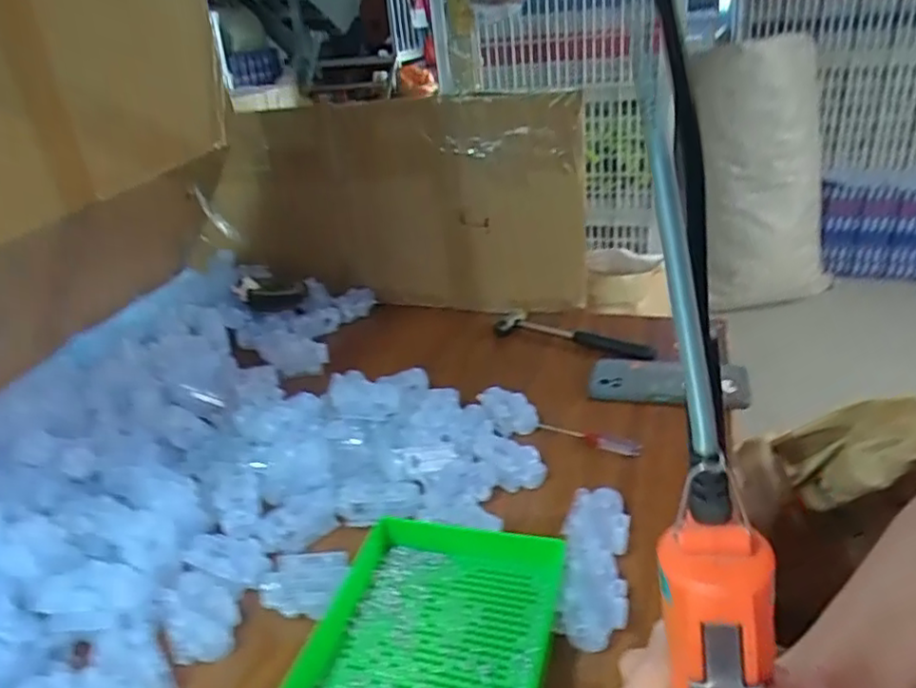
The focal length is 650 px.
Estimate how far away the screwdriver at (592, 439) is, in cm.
63.8
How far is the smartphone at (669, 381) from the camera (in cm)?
71.4
